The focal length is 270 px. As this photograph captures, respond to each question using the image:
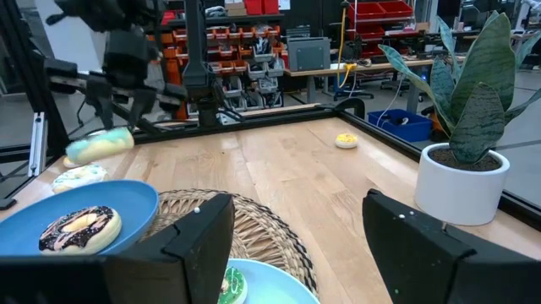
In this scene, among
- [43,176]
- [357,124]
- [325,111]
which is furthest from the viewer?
[325,111]

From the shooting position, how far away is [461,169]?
1.092 feet

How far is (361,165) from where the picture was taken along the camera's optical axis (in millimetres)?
511

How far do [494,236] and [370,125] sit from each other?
1.249 feet

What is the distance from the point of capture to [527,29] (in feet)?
12.614

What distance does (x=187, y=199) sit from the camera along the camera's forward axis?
42.7cm

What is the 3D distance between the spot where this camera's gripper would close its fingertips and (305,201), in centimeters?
31.0

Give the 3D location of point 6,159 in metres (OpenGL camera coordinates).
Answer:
(-0.624, -0.011, -0.635)

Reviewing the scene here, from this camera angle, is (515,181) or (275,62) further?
(275,62)

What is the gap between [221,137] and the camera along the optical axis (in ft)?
2.294

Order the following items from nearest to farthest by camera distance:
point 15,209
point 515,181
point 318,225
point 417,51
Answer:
point 318,225 → point 15,209 → point 515,181 → point 417,51

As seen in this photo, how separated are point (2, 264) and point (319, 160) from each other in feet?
1.700

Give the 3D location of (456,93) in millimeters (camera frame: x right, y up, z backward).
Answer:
(193, 65, -288)

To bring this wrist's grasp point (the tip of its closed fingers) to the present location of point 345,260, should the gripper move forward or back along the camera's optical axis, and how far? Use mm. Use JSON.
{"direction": "forward", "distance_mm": 190}

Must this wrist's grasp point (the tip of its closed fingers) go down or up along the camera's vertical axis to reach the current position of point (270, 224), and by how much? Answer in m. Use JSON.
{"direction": "down", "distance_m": 0.073}

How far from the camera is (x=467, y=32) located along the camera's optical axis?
11.399ft

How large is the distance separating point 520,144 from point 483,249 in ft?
10.002

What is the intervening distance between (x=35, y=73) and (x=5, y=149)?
229mm

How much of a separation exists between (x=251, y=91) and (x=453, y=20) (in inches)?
118.52

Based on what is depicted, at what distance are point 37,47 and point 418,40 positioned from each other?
3.201 meters

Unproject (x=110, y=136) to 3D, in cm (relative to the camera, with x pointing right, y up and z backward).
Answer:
(-20.6, 2.3, -34.4)

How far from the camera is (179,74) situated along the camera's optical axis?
2.378 meters

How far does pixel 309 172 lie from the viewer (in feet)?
1.625

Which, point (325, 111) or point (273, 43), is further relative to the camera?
point (273, 43)

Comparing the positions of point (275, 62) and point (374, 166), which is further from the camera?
point (275, 62)

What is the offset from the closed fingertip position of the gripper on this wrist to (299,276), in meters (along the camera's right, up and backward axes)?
(0.016, -0.106, -0.170)

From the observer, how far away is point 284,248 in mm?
317
